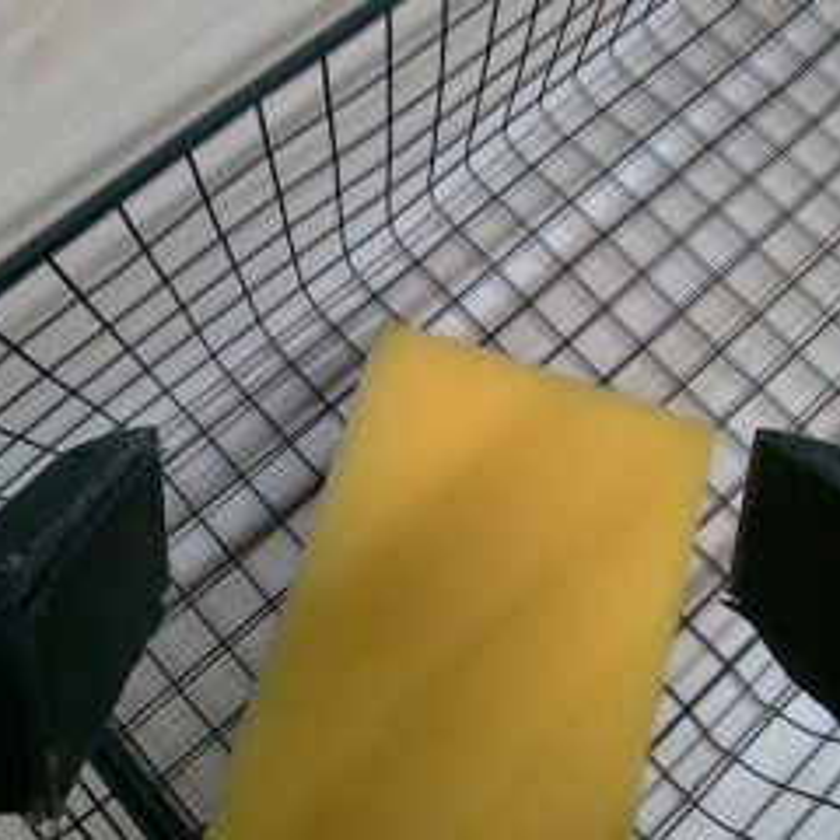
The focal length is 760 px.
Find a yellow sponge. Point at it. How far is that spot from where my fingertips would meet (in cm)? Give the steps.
Where the fingertips would meet: pixel (450, 470), depth: about 11.4 cm
Yellow sponge: pixel (449, 719), depth: about 12.9 cm
Forward = object depth - fingertip depth = 12.9 - 11.4 = 1.5 cm
Right of the fingertips: about 0.1 cm
Down from the fingertips: about 4.4 cm
Straight-line distance = sqrt(forward^2 + right^2 + down^2) = sqrt(1.5^2 + 0.1^2 + 4.4^2) = 4.6 cm
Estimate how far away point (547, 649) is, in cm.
13.3
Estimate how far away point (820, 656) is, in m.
0.08
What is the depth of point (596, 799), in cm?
12.7
